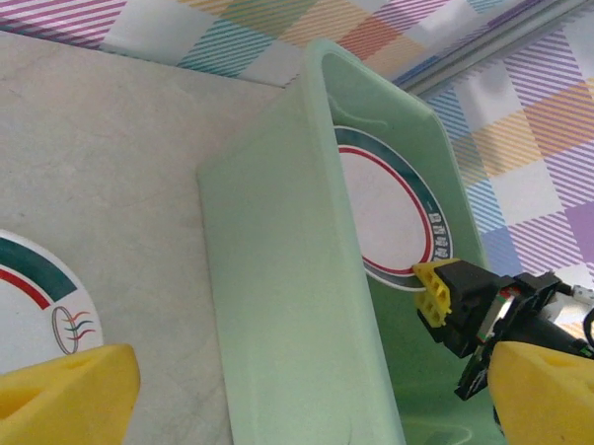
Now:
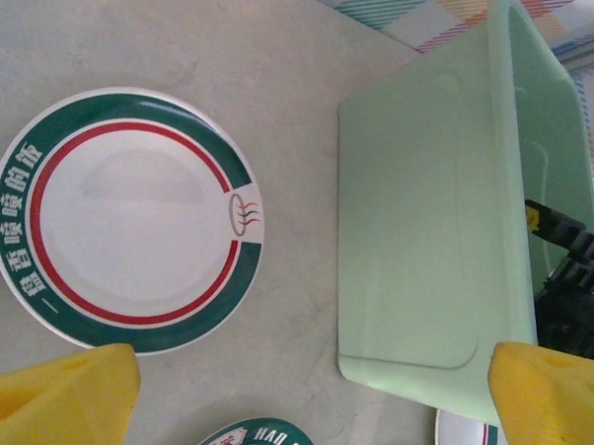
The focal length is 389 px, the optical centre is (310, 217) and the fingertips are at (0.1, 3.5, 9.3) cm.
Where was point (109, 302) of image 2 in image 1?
out of view
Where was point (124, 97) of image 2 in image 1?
out of view
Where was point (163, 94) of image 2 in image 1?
out of view
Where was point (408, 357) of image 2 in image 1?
out of view
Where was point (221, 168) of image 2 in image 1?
[34, 282]
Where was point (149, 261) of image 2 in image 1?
out of view
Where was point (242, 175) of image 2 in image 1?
[63, 283]
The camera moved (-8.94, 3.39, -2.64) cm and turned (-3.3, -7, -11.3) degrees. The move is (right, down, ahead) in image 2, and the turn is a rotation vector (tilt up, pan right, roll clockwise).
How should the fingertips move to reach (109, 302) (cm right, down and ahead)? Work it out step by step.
In image 1: out of view, so can't triangulate
Depth by eye ≈ 25.2 cm
Right of the camera = (x - centre x) * depth / focal length = (109 - 310) * 25.2 / 389 = -13.0 cm
Down from the camera = (y - centre y) * depth / focal length = (302 - 217) * 25.2 / 389 = 5.5 cm
From the fingertips = (right, down, depth) - fingertips = (-13.0, 5.5, 25.2) - (0.1, 3.5, 9.3) = (-13.1, 2.0, 15.9) cm
Between the fingers? no
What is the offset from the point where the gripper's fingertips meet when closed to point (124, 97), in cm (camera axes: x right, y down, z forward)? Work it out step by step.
In image 1: out of view, so can't triangulate
Depth by eye ≈ 26.1 cm
Right of the camera ≈ -12.6 cm
Down from the camera ≈ -8.2 cm
From the fingertips = (right, down, depth) - fingertips = (-12.6, -8.2, 26.1) - (0.1, 3.5, 9.3) = (-12.7, -11.7, 16.8) cm
Between the fingers? no
